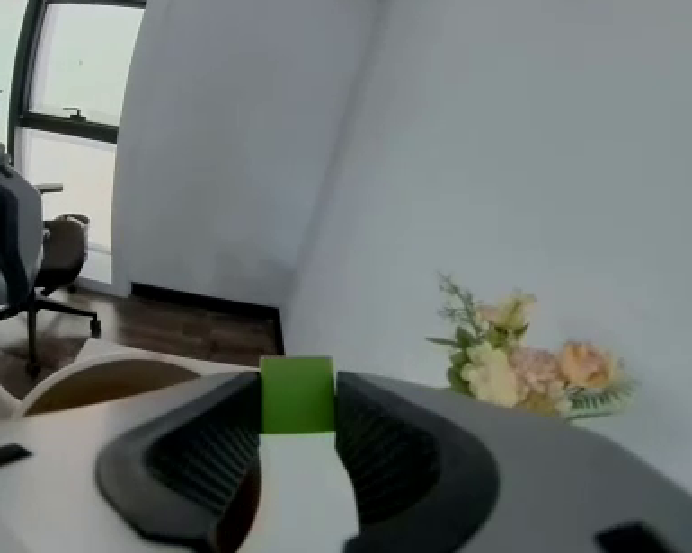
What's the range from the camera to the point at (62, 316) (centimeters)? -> 95.7 centimetres
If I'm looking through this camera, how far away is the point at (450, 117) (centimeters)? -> 52.6 centimetres
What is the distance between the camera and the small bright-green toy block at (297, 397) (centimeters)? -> 11.1 centimetres
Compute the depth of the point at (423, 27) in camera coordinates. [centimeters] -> 61.8 centimetres
